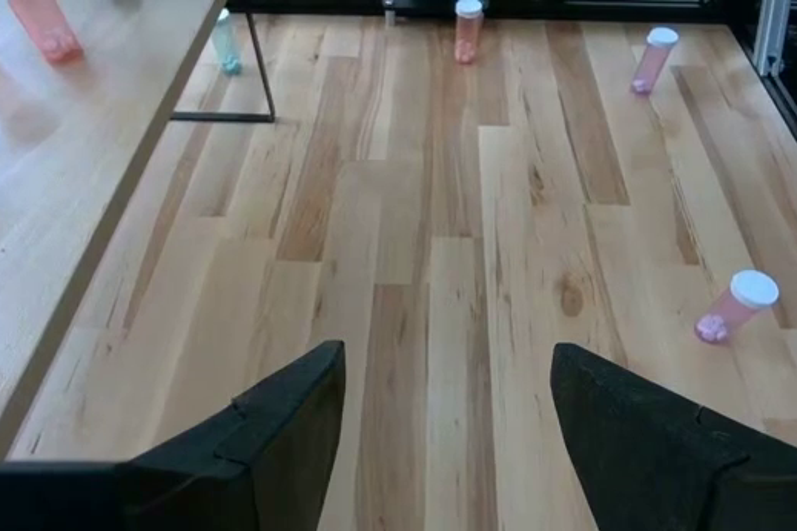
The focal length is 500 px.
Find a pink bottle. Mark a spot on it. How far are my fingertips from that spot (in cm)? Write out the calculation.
Where the fingertips would meet: pixel (460, 367), depth ≈ 11.0 cm
Pink bottle: pixel (750, 296), depth ≈ 31.3 cm
Ahead = object depth - fingertip depth = 31.3 - 11.0 = 20.3 cm
Right of the fingertips ≈ 20.4 cm
Down from the fingertips ≈ -0.9 cm
Straight-line distance = sqrt(ahead^2 + right^2 + down^2) = sqrt(20.3^2 + 20.4^2 + (-0.9)^2) = 28.8 cm
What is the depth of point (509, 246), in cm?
41.2
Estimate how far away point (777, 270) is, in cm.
39.9
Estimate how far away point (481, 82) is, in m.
0.54
